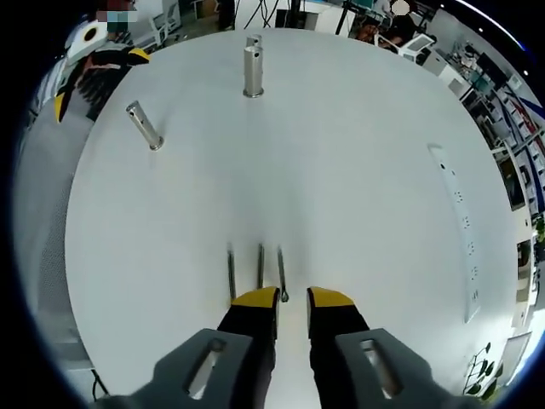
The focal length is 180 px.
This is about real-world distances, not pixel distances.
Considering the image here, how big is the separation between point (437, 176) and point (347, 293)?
207 mm

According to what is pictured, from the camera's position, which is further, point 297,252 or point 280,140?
point 280,140

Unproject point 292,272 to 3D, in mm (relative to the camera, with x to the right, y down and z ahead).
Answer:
(7, 48, 131)

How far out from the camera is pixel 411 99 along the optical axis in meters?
0.244

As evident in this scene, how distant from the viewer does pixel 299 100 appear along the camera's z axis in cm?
18.9

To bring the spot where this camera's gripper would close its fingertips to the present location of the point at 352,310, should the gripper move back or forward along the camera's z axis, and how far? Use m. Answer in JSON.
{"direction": "back", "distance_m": 0.049}

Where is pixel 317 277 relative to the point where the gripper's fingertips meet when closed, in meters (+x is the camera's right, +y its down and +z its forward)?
(0.022, -0.009, 0.006)

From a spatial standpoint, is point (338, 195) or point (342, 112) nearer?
point (338, 195)

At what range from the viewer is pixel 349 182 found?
0.525ft

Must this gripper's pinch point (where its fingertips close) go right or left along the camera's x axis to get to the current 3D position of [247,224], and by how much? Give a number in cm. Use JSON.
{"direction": "left", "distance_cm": 3.2}

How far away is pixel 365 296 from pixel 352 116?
0.200 m

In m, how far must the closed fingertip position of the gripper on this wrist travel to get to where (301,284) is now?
0.011

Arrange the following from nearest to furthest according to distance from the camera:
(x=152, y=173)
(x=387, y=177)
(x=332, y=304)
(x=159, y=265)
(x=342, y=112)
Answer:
(x=332, y=304) → (x=159, y=265) → (x=152, y=173) → (x=387, y=177) → (x=342, y=112)

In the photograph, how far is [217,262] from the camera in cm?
12.7

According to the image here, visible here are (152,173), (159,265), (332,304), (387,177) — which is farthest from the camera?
(387,177)

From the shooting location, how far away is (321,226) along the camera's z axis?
145 millimetres

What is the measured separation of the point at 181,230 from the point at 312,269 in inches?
4.35

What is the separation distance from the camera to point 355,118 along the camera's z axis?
0.192m

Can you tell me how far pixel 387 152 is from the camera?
0.180m

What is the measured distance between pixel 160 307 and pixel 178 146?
0.153 m

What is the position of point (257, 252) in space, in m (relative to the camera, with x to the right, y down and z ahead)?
(-0.020, 0.033, 0.133)

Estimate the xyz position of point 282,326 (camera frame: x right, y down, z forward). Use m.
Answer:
(-0.001, 0.090, 0.117)

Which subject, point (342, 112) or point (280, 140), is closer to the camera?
point (280, 140)

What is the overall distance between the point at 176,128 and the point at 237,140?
0.259ft

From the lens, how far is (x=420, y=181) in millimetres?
175

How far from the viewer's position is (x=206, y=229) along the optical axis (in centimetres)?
13.4

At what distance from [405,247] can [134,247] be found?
258mm
